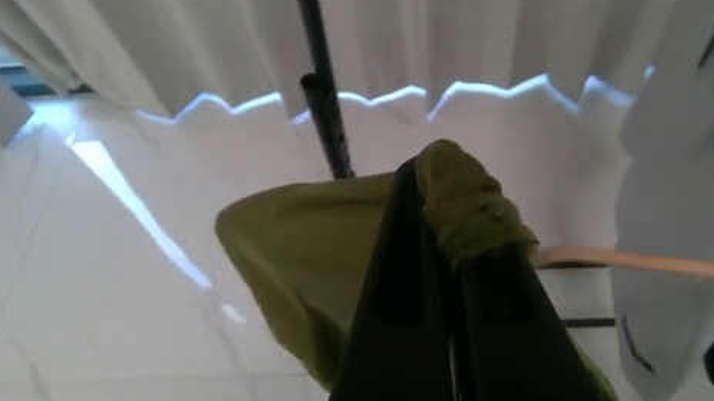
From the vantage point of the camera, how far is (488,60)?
139.6 cm

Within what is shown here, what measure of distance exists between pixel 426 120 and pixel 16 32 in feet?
3.82

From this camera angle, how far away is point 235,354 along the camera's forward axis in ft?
3.94

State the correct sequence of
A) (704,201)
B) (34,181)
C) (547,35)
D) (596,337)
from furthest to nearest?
(34,181)
(547,35)
(596,337)
(704,201)

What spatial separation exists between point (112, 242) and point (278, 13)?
0.76 metres

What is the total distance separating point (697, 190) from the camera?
623 mm

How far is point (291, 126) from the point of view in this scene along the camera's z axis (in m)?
1.52

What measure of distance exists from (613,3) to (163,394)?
55.83 inches

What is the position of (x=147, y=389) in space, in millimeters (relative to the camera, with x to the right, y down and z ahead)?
(-475, 434, 1184)

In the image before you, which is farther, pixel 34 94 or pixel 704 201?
pixel 34 94

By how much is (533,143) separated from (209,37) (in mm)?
951

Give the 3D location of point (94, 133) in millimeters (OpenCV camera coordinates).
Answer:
(-818, -211, 1599)

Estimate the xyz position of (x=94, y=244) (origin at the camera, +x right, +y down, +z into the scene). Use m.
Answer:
(-0.709, 0.118, 1.400)

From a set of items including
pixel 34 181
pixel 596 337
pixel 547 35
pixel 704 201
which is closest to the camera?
pixel 704 201

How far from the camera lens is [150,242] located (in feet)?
4.53

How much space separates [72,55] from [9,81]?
1.208ft

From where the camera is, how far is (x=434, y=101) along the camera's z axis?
1474 mm

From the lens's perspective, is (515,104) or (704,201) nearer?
(704,201)

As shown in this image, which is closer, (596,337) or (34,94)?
(596,337)

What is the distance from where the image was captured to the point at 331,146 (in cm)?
67.4

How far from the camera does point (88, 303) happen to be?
1309 mm

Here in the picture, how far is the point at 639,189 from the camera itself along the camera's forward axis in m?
0.75

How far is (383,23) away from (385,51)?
0.315 feet
